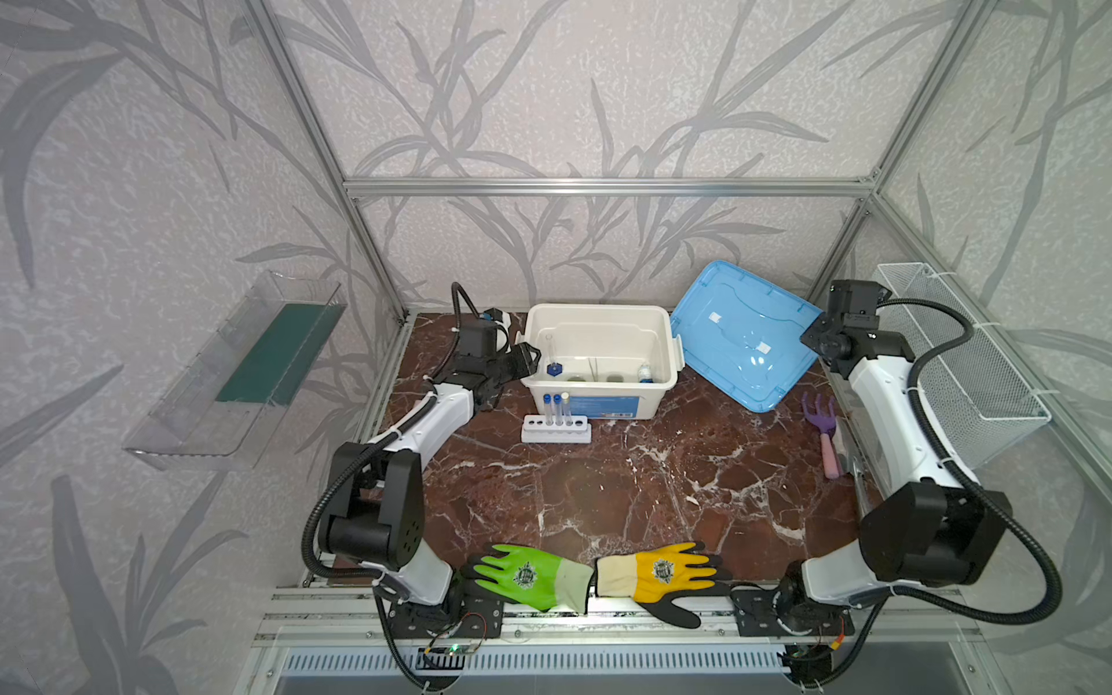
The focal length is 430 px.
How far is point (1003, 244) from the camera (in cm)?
70.4
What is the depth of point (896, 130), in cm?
89.0
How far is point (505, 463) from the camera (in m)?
0.949
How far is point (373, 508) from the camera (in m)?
0.473
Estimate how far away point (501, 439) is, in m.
0.990
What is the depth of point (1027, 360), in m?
0.656
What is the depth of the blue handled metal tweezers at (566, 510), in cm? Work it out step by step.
Opposite edges: (547, 536), (585, 485)
True size ≈ 12.6 cm
Size in pixels = √((585 − 547)² + (536 − 485)²) = 64 px
Depth = focal length × true size ÷ size in pixels = 430 × 12.6 ÷ 64 = 84.7 cm
